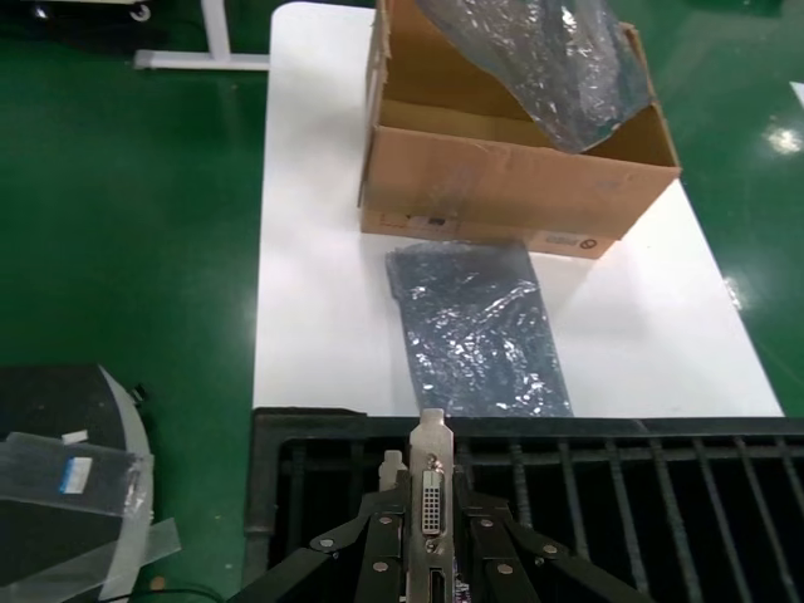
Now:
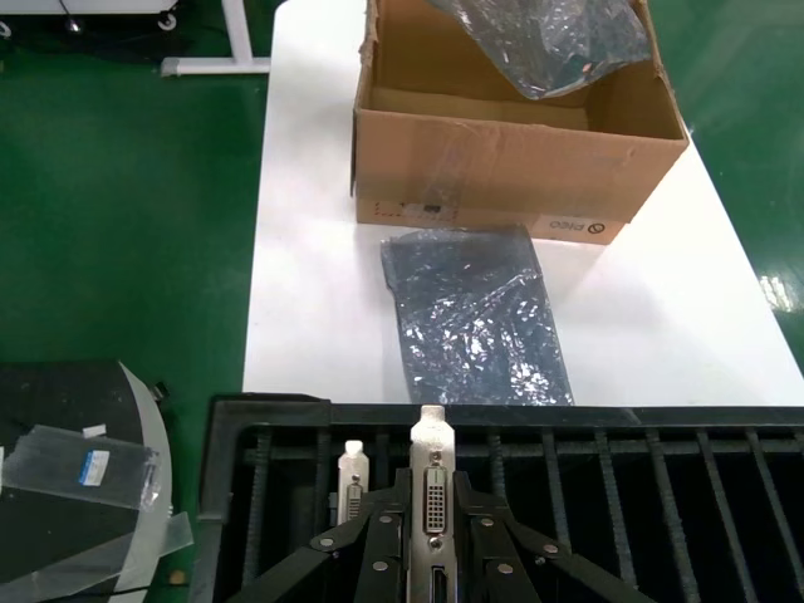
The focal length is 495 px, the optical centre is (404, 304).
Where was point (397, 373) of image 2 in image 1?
[405, 381]
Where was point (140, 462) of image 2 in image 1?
[124, 469]
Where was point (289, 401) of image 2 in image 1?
[326, 415]
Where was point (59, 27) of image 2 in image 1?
[23, 12]
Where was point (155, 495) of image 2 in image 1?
[139, 502]
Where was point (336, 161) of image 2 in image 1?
[338, 170]
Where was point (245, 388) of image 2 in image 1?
[262, 398]
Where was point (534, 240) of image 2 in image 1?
[531, 254]
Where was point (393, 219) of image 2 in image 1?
[398, 229]
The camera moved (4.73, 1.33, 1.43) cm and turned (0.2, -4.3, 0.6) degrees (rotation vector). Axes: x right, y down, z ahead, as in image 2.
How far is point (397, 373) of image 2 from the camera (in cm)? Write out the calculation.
In image 1: (405, 381)
Lens distortion: small
With the camera's turn undone = (405, 381) rotated by (-0.2, 4.3, -0.6) degrees = (443, 383)
Parallax in x = 443 - 397 = 46 px
Pixels from centre = 443 - 404 = 39 px
Depth = (focal length * move right - pixels from centre * move ahead) / parallax = (495 * 4.73 - 39 * 1.43) / 46 = (2341.35 - 55.77) / 46 = 2285.58 / 46 = 49.7 cm
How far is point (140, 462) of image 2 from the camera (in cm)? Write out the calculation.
In image 1: (124, 469)
Lens distortion: small
With the camera's turn undone = (124, 469) rotated by (-0.2, 4.3, -0.6) degrees = (172, 467)
Parallax in x = 172 - 140 = 32 px
Pixels from centre = 172 - 404 = -232 px
Depth = (focal length * move right - pixels from centre * move ahead) / parallax = (495 * 4.73 - (-232) * 1.43) / 32 = (2341.35 - (-331.76)) / 32 = 2673.11 / 32 = 83.5 cm
